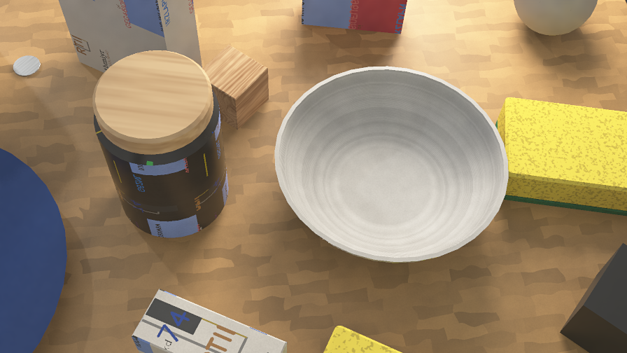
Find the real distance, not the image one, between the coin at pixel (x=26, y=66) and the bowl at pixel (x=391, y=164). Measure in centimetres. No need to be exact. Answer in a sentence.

A string stretched from the coin at pixel (x=26, y=66) to the bowl at pixel (x=391, y=164) would measure 30cm.

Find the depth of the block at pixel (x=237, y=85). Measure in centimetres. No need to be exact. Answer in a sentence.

The block at pixel (x=237, y=85) lies at roughly 55cm from the camera.

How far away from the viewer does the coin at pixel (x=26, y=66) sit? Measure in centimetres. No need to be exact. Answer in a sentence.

Along the camera's viewing axis, the coin at pixel (x=26, y=66) is 60cm out.

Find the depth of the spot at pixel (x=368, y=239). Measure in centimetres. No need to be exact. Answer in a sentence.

The spot at pixel (x=368, y=239) lies at roughly 52cm from the camera.

